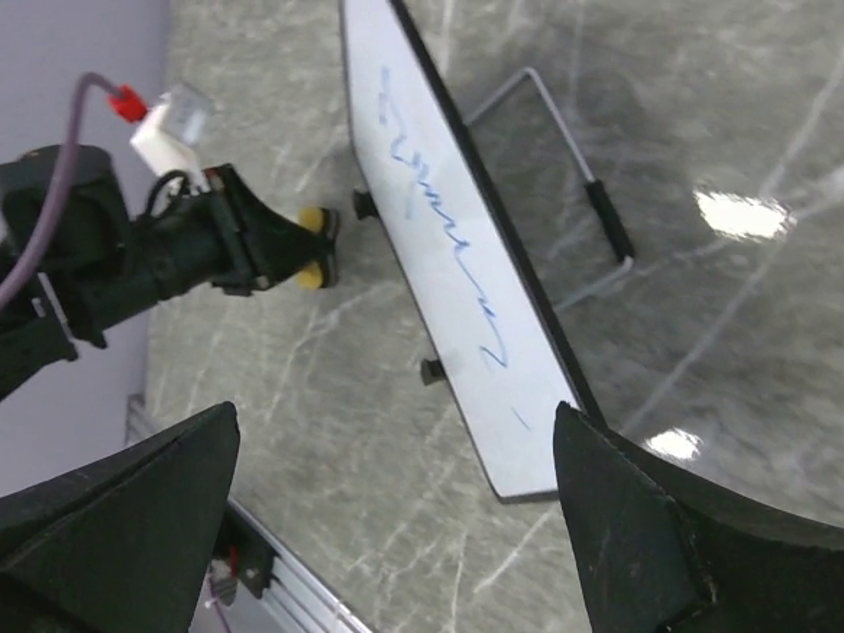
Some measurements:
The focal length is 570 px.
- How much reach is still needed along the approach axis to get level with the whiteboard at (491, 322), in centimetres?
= 9.4
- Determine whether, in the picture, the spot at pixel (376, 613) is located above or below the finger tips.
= below
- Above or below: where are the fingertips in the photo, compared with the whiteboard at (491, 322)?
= below
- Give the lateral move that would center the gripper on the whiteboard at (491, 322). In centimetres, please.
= 4.0 to the right
